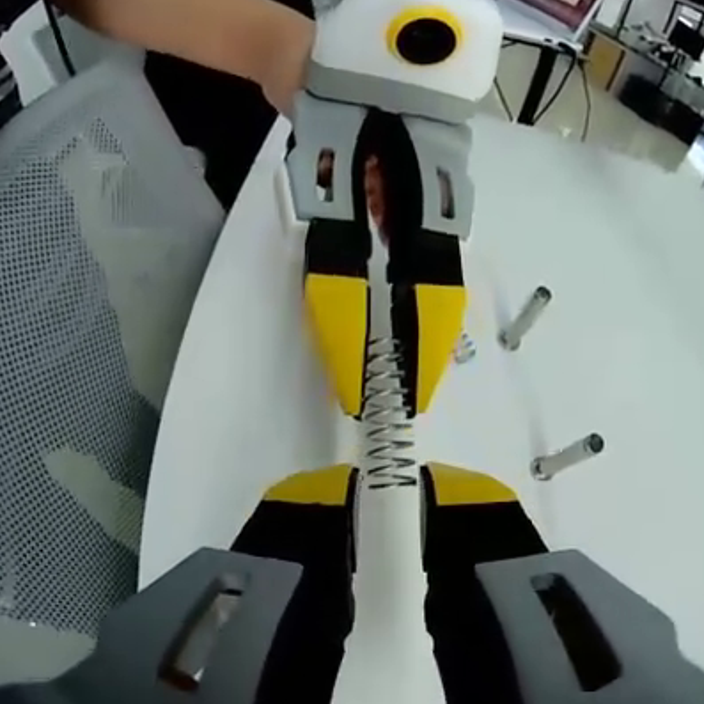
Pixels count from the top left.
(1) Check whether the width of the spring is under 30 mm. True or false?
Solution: true
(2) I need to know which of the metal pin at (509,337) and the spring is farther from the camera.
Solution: the metal pin
